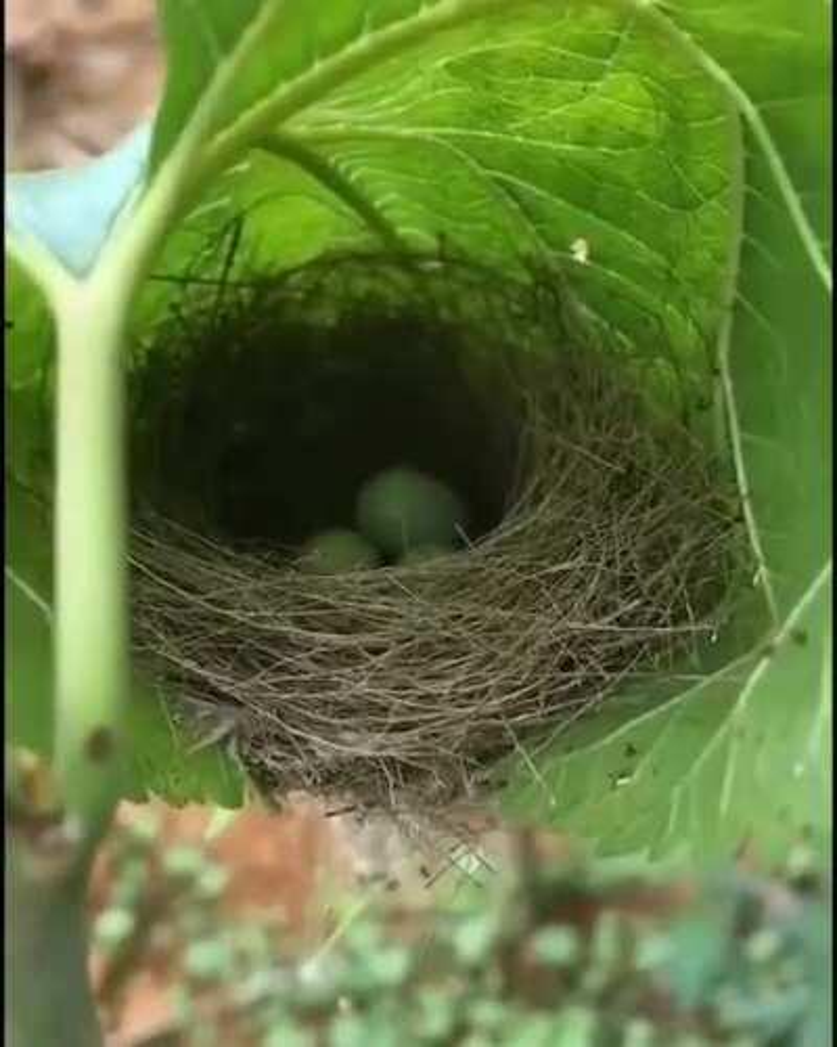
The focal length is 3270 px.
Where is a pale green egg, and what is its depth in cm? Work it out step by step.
Pixel: (409, 511)
Edge pixels: (358, 505), (465, 520)
Size in the image = √((465 − 358)² + (520 − 505)²) = 108 px
Real size ≈ 1.4 cm
Distance = focal length × real size / size in the image = 3270 × 1.4 / 108 = 42.4 cm
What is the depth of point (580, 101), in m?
0.371
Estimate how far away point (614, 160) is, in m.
0.377
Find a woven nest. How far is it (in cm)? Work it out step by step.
Pixel: (446, 622)
Edge pixels: (137, 505), (731, 560)
Size in the image = √((731 − 137)² + (560 − 505)²) = 597 px
Real size ≈ 7.4 cm
Distance = focal length × real size / size in the image = 3270 × 7.4 / 597 = 40.5 cm
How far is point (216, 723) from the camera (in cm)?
37.9
